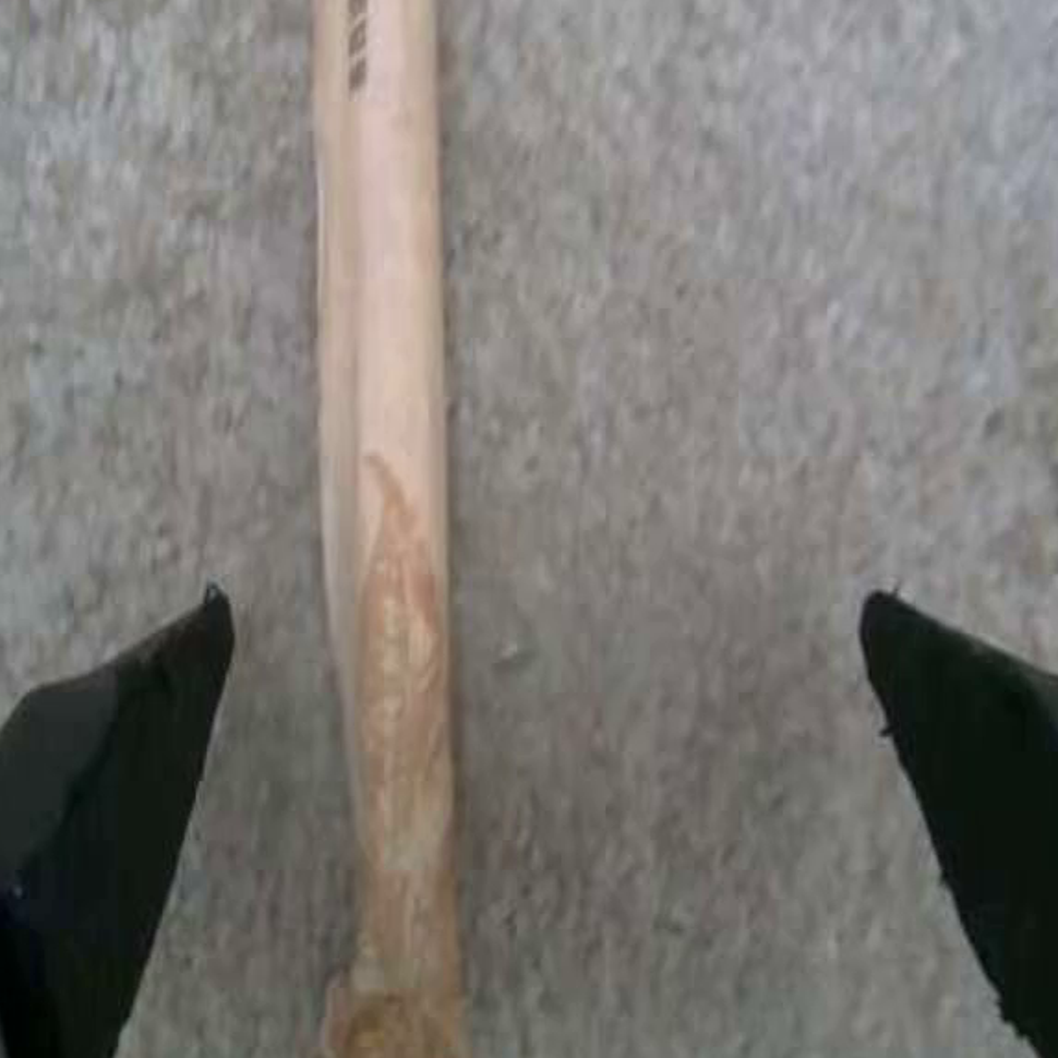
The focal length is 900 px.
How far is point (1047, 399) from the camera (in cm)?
13.1
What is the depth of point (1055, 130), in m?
0.135
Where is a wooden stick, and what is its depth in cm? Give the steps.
Position in the image: (384, 536)
Edge pixels: (321, 550), (447, 549)
Apparent size = √((447 - 321)² + (550 - 549)²) = 126 px
True size ≈ 1.8 cm
Distance from the camera = focal length · true size / apparent size = 900 · 1.8 / 126 = 12.9 cm
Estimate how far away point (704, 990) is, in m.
0.123
